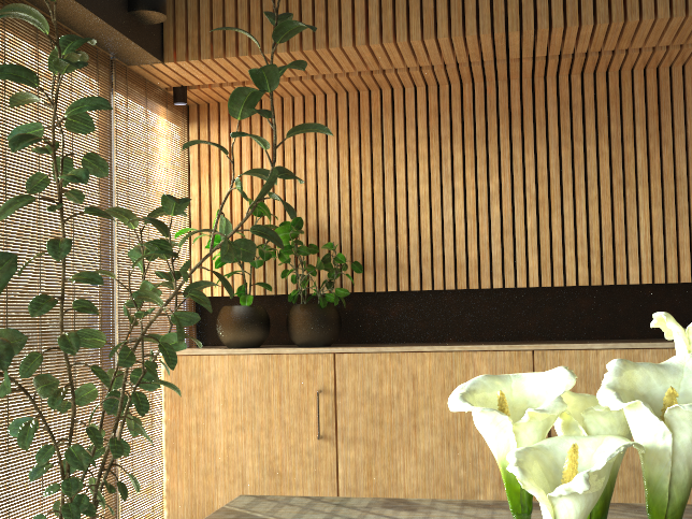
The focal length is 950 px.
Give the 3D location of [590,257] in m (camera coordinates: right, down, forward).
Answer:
(1.63, -0.01, 6.49)

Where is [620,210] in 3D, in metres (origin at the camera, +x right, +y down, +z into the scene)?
(1.81, -0.33, 6.44)

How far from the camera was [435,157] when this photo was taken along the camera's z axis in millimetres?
6680

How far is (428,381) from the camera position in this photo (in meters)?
6.00

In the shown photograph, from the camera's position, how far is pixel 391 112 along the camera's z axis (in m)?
6.77

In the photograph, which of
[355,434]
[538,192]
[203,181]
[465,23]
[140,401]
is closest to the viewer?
[140,401]

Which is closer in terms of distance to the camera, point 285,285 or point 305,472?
point 305,472

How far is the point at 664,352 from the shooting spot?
5.77 m

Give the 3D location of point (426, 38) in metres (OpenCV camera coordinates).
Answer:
(0.46, -1.28, 5.59)

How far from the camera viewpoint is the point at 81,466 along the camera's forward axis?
4.16 m

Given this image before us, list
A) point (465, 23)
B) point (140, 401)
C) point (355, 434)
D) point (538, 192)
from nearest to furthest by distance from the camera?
point (140, 401) < point (465, 23) < point (355, 434) < point (538, 192)

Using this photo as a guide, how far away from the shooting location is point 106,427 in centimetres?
542

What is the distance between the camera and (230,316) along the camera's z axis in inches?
252

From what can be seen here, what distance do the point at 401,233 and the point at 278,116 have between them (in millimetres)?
1237

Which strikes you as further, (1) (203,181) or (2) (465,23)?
(1) (203,181)

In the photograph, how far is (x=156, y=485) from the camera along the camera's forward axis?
616 cm

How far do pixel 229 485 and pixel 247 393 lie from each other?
2.01 feet

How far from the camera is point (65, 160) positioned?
4.32 metres

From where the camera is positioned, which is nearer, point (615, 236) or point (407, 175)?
point (615, 236)

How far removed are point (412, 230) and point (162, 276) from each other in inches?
89.6

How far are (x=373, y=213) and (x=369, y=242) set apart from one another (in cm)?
30

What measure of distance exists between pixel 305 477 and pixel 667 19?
3.47 meters

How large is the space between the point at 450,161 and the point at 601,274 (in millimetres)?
1285
